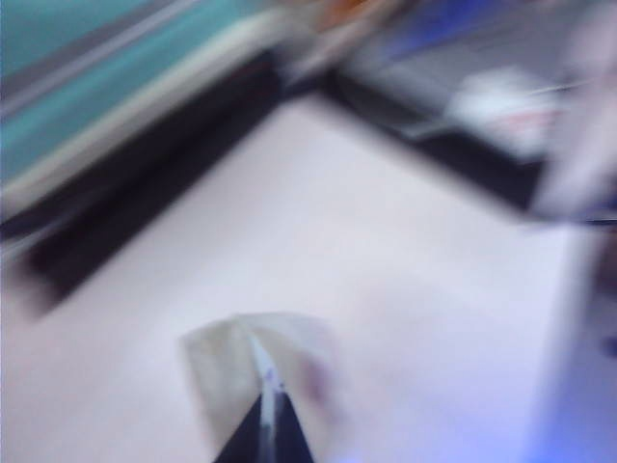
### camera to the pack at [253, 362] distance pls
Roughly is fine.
Close to 0.29 m.

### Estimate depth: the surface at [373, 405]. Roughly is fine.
It's about 0.29 m away.

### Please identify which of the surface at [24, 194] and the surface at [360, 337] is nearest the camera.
Going with the surface at [24, 194].

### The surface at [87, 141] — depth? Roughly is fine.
Roughly 0.28 m.

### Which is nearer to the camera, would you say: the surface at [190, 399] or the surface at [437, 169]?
The surface at [190, 399] is closer to the camera.

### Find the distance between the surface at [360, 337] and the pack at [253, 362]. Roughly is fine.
roughly 0.08 m

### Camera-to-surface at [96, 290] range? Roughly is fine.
Estimated at 0.30 m.

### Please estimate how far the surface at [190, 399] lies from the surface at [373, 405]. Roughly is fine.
About 0.12 m, straight-line.

